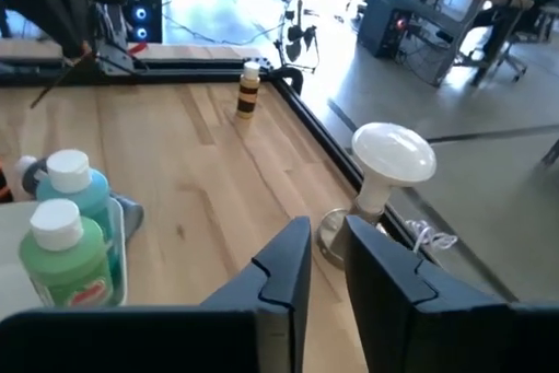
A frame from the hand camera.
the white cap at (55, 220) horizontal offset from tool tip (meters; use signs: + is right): -0.166
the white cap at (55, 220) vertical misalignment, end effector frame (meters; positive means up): -0.051
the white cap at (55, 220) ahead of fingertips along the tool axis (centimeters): 10.4
